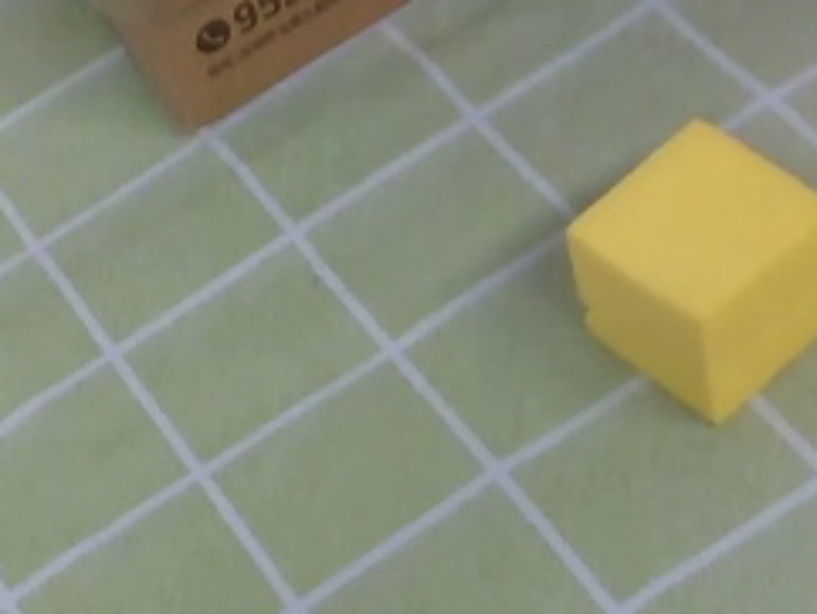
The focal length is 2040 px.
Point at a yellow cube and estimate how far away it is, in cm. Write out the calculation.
Pixel: (713, 256)
Edge pixels: (615, 352), (801, 183)
Apparent size = √((801 - 615)² + (352 - 183)²) = 251 px
Real size ≈ 4.9 cm
Depth = focal length × real size / apparent size = 2040 × 4.9 / 251 = 39.8 cm
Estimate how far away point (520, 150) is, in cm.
45.4
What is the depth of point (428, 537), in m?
0.41
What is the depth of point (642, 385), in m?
0.41
